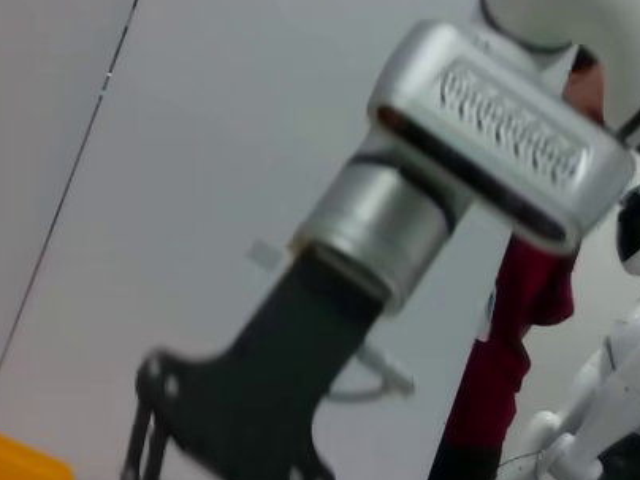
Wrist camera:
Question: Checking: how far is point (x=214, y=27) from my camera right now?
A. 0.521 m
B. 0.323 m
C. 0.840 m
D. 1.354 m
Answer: C

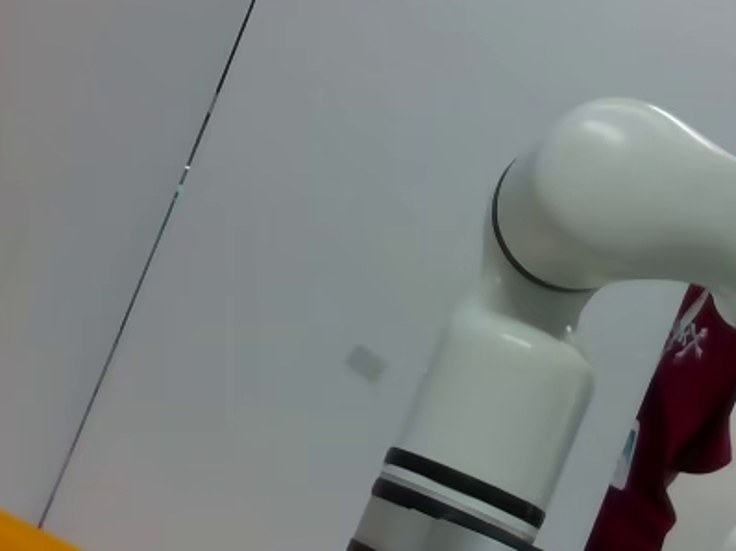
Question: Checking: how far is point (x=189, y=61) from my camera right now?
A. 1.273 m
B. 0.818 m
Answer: B

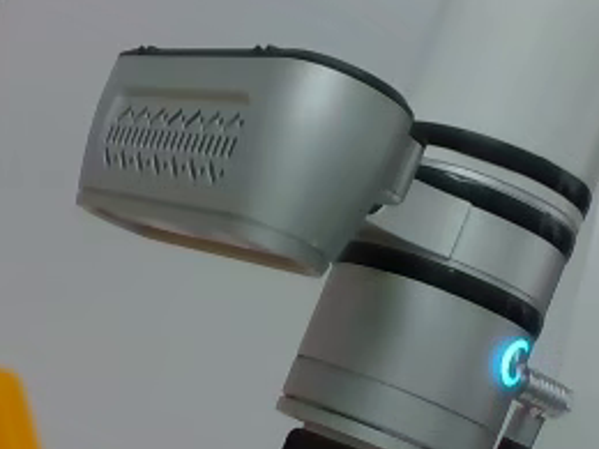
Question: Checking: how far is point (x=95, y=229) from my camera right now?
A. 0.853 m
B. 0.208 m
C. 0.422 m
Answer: A

